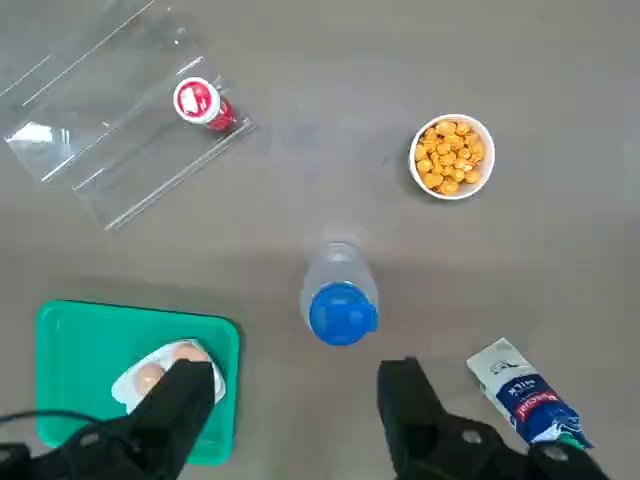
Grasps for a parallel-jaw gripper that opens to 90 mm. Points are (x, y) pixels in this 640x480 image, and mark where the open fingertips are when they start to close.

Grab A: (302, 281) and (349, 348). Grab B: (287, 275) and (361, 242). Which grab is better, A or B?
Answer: A

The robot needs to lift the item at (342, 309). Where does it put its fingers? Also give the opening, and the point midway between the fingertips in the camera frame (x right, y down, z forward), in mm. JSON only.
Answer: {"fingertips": [[299, 307], [384, 300]], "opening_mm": 90, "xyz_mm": [19, 63, 410]}

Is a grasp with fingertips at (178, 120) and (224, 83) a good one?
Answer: Yes

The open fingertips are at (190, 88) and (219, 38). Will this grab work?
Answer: No

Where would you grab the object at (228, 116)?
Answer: [[190, 130], [218, 81]]

